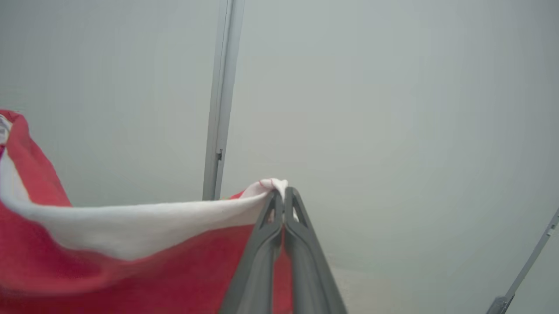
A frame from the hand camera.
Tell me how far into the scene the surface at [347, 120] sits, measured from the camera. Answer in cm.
59.9 centimeters
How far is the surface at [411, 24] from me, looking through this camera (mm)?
527 millimeters
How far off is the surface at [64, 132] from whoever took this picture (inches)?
26.5 inches
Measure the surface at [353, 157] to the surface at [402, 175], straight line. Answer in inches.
5.9 inches
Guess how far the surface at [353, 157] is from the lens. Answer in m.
0.622 meters
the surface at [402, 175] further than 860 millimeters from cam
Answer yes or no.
No
